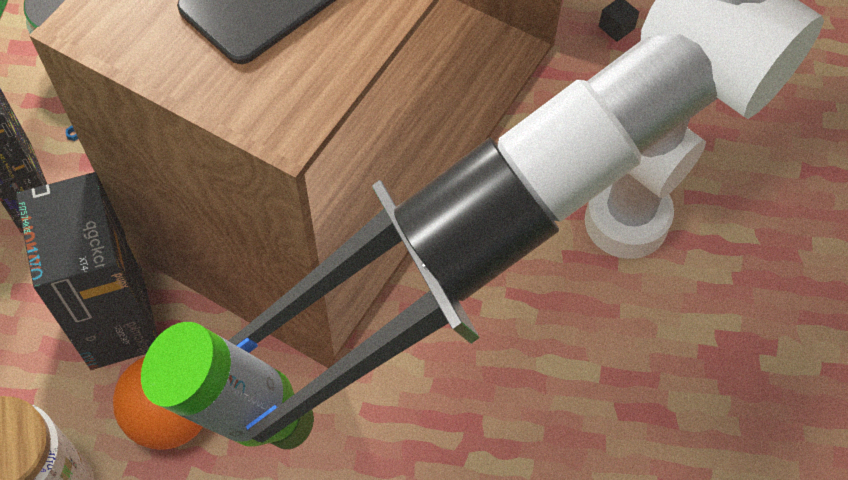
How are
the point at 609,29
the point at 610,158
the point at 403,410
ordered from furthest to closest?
the point at 609,29 > the point at 403,410 > the point at 610,158

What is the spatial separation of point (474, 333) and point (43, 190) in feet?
1.475

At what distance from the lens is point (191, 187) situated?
781 millimetres

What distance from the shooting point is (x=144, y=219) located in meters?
0.897

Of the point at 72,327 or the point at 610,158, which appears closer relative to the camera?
the point at 610,158

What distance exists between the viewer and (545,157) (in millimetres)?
525

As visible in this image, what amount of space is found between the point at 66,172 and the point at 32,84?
4.54 inches

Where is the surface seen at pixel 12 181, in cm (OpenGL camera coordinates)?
(-35.6, 5.1, -94.2)

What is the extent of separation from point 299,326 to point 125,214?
17.5 centimetres

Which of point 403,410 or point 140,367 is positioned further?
point 403,410

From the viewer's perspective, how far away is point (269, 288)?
2.831 feet

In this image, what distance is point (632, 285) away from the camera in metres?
0.987

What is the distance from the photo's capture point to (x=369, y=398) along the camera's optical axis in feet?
3.061

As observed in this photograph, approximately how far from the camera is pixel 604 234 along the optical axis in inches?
38.49

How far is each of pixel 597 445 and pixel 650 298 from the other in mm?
149

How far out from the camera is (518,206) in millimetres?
525

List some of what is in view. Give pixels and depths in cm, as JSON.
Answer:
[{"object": "bottle", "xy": [217, 385], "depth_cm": 53.5}]

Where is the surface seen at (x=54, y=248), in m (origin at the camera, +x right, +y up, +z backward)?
(-0.277, -0.006, -0.815)
